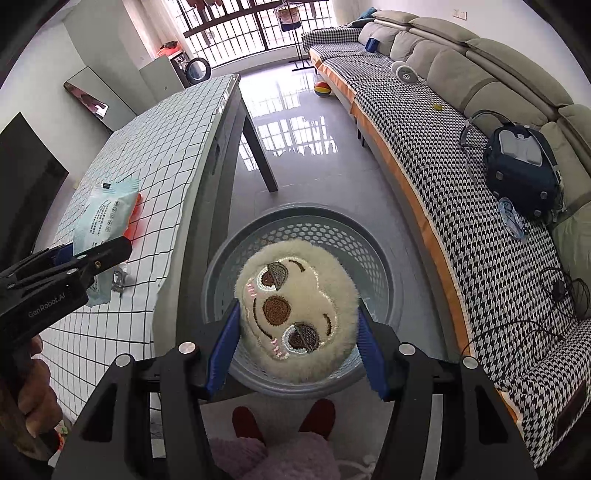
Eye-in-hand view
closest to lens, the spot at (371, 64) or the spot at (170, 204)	the spot at (170, 204)
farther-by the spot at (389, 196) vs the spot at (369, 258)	85.7 cm
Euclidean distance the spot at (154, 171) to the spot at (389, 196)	113.3 cm
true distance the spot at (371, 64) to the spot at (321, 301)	186.6 cm
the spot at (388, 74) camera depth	104.9 cm
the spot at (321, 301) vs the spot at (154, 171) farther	the spot at (154, 171)
